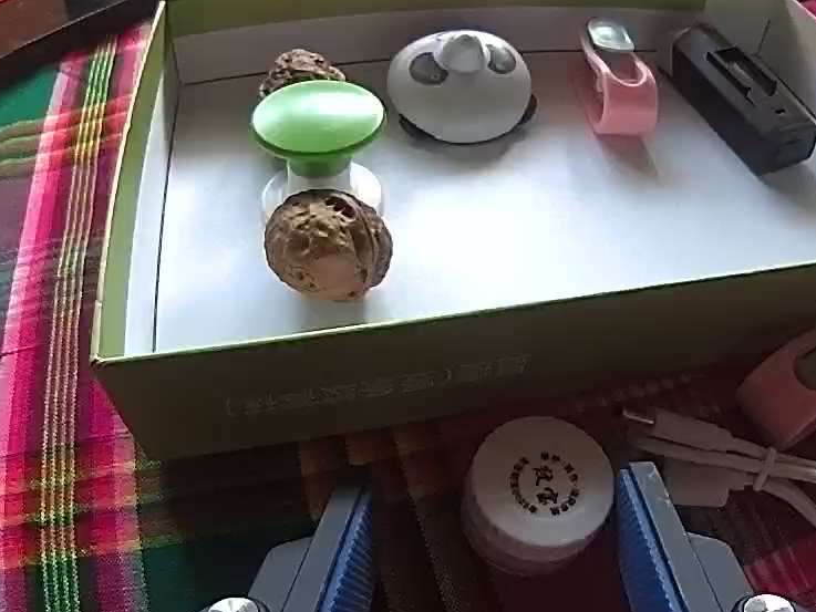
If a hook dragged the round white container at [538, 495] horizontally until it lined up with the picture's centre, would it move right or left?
left
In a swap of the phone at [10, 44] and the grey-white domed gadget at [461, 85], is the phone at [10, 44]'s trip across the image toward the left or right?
right
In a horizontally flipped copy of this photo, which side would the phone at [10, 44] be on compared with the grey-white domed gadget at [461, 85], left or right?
right
